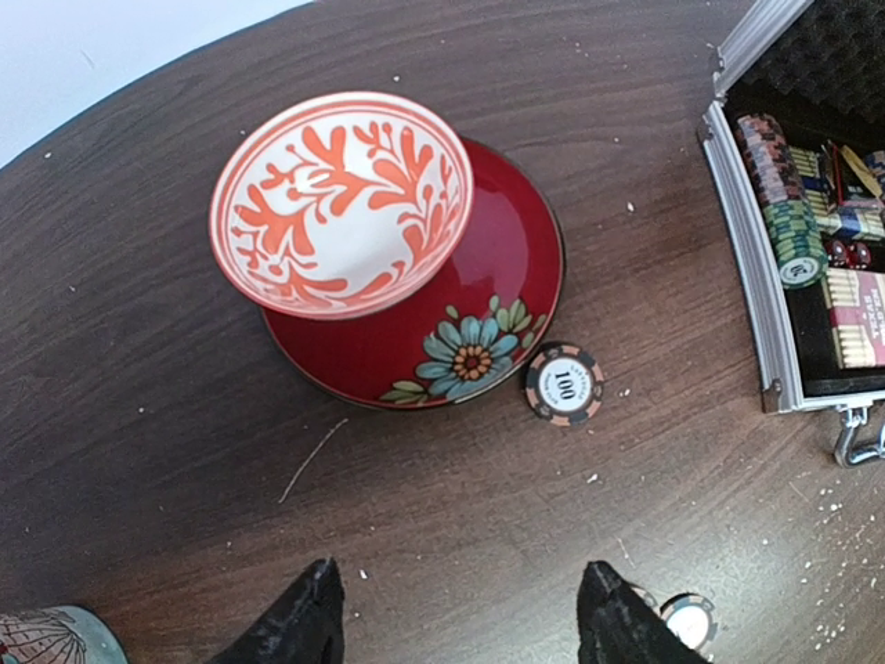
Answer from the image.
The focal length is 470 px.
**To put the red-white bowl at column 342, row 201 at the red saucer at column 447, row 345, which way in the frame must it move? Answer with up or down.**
down

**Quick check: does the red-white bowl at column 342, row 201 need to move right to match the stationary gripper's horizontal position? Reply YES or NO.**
YES

